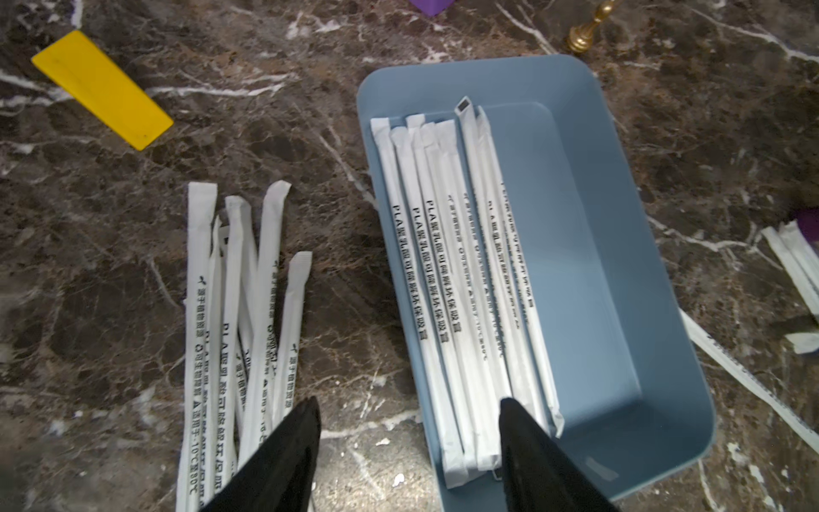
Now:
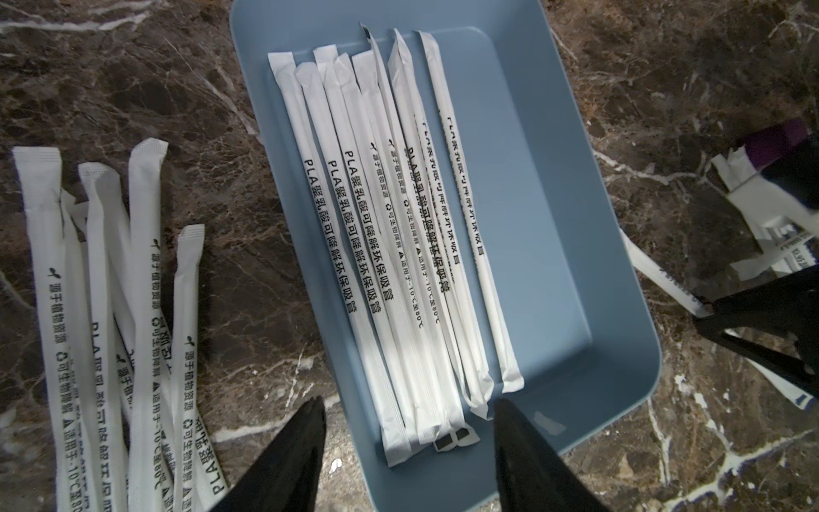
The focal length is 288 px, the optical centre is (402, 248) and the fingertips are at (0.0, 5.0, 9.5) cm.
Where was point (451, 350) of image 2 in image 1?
[509, 385]
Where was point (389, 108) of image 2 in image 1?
[464, 167]
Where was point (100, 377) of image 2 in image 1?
[225, 369]
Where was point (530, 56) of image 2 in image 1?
[589, 131]
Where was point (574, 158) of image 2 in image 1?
[628, 222]
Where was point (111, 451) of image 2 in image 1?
[227, 434]
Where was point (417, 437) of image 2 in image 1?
[476, 464]
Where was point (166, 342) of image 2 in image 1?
[273, 346]
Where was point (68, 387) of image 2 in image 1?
[200, 374]
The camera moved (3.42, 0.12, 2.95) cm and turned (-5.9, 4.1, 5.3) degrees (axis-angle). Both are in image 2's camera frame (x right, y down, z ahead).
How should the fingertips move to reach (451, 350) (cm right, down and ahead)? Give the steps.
Match in image 1: (509, 385)
Lens distortion: small
Corrected for the turn = (509, 385) rotated by (5.9, -4.1, -5.3) degrees = (492, 339)
Shift in x = 492 − 451 = 41 px
Pixels from centre = 492 − 402 = 90 px
Depth = (focal length × move right − pixels from centre × move ahead) ÷ shift = (288 × 3.42 − 90 × 2.95) ÷ 41 = (984.96 − 265.5) ÷ 41 = 719.46 ÷ 41 = 17.5 cm
Right of the camera ≈ 3.0 cm
Down from the camera ≈ 5.8 cm
From the fingertips = (right, down, depth) − fingertips = (3.0, 5.8, 17.5) − (0.0, 5.0, 9.5) = (3.0, 0.8, 8.0) cm
Between the fingers? no
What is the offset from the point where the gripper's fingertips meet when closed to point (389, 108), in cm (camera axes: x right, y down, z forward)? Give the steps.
Match in image 1: (464, 167)
Lens distortion: small
Corrected for the turn = (464, 167) rotated by (5.9, -4.1, -5.3) degrees = (435, 131)
Shift in x = 435 − 389 = 46 px
Pixels from centre = 435 − 402 = 33 px
Depth = (focal length × move right − pixels from centre × move ahead) ÷ shift = (288 × 3.42 − 33 × 2.95) ÷ 46 = (984.96 − 97.35) ÷ 46 = 887.61 ÷ 46 = 19.3 cm
Right of the camera ≈ -0.9 cm
Down from the camera ≈ -8.8 cm
From the fingertips = (right, down, depth) − fingertips = (-0.9, -8.8, 19.3) − (0.0, 5.0, 9.5) = (-0.9, -13.8, 9.8) cm
Between the fingers? no
